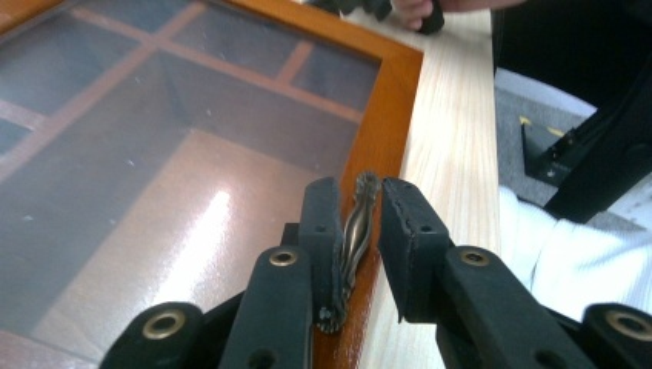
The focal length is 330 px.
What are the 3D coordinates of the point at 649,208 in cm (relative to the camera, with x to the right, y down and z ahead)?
(112.9, 8.2, 115.8)

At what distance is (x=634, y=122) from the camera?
348mm

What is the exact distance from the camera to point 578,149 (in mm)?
1251

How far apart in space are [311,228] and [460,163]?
0.191 metres

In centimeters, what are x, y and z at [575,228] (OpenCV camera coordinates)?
(23.2, 4.0, 30.8)

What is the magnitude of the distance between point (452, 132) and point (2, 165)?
10.36 inches

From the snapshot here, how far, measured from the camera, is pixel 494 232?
8.34 inches

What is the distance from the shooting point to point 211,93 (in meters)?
0.194

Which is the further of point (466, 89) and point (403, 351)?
point (466, 89)

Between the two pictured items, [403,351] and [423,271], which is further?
[403,351]

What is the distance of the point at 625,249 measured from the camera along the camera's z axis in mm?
278

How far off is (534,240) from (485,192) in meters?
0.108

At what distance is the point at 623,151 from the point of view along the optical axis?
0.369 m

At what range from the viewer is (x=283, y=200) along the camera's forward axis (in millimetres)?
174

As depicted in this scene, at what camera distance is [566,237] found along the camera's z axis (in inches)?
11.71

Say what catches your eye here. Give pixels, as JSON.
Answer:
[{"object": "small metal clasp", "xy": [354, 231]}]

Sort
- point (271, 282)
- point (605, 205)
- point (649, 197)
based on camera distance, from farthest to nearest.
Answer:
point (649, 197), point (605, 205), point (271, 282)

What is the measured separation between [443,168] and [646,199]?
4.509 ft
